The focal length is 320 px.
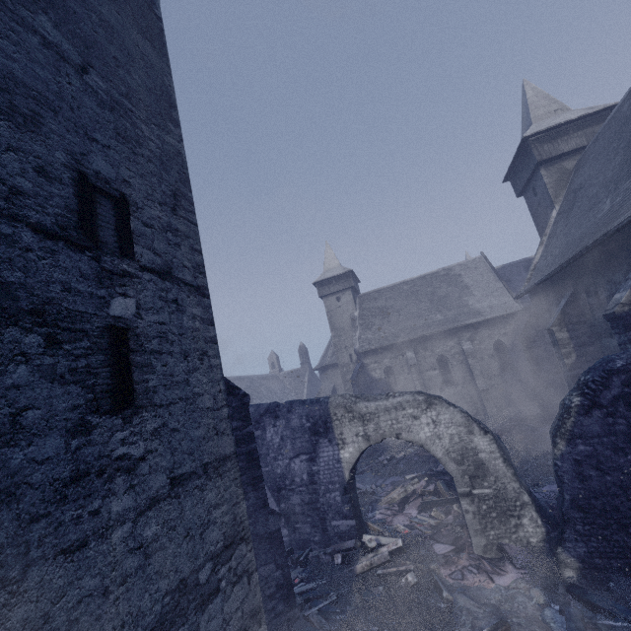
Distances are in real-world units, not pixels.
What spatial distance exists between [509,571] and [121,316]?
29.3ft

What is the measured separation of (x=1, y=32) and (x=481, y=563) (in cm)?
1146

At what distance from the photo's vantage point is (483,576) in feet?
22.4

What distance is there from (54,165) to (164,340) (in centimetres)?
201

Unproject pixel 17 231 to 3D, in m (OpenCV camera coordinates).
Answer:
(-2.43, -0.69, 2.57)

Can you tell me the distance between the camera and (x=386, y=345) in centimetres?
2720

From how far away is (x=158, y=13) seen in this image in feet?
19.4

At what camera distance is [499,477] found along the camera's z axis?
7520 millimetres

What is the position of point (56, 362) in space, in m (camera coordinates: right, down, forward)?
(-2.10, 0.38, 2.56)

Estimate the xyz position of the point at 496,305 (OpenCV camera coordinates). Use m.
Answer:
(14.50, -0.83, 25.28)

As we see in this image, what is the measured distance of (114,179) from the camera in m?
3.72

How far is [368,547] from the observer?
808 cm

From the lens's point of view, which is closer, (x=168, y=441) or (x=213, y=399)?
(x=168, y=441)

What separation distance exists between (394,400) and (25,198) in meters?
8.48

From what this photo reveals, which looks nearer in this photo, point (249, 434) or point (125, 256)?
point (125, 256)

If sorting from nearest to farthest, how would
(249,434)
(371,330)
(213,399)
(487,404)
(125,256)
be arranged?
1. (125,256)
2. (213,399)
3. (249,434)
4. (487,404)
5. (371,330)

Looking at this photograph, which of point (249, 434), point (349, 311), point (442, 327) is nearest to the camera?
point (249, 434)

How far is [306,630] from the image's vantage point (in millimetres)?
6195

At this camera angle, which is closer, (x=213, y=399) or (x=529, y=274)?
(x=213, y=399)

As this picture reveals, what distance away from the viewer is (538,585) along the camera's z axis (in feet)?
20.8

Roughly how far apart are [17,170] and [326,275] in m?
30.3

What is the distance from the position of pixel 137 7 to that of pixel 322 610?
12.1 meters

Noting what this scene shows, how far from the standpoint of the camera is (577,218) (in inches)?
509
